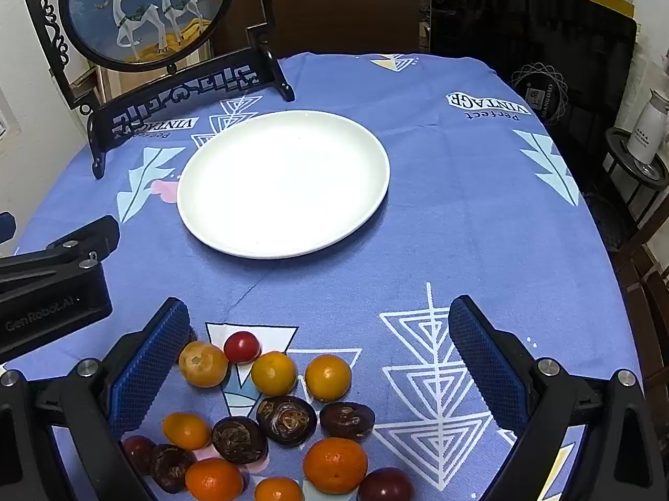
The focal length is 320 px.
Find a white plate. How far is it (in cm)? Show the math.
Position in the image: (281, 184)
Edges: (177, 199), (389, 169)
Span in pixels = √((389 - 177)² + (199 - 169)²) = 214 px
Physical span ≈ 25.1 cm
Depth = focal length · physical span / span in pixels = 320 · 25.1 / 214 = 37.5 cm
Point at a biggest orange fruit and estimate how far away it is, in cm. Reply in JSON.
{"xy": [333, 463], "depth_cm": 16.8}
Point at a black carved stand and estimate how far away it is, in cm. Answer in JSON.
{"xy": [249, 68], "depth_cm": 56.1}
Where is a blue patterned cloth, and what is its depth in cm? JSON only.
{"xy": [482, 214], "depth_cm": 34.0}
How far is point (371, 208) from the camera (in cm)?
32.2
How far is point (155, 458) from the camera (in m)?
0.169
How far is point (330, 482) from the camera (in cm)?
16.0
